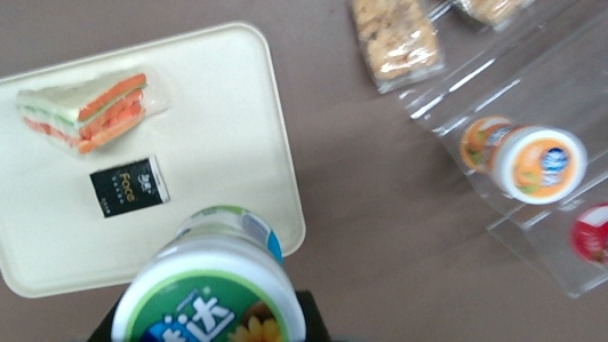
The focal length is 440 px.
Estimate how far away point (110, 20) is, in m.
0.48
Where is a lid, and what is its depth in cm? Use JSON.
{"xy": [208, 333], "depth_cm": 12.1}
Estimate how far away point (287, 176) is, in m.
0.50
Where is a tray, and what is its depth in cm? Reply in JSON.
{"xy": [217, 144], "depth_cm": 49.7}
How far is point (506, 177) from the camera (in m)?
0.31
